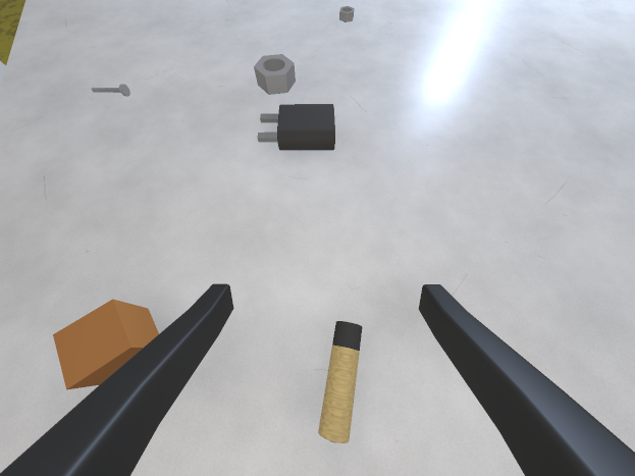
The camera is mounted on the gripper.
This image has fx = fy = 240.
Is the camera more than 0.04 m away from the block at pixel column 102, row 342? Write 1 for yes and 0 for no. 1
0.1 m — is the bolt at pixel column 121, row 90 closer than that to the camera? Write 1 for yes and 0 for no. 0
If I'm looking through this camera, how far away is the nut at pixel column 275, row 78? About 0.214 m.
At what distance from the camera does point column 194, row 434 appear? About 0.115 m.
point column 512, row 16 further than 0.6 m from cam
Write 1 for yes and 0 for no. 0
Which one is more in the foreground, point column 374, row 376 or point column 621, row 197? Point column 374, row 376.
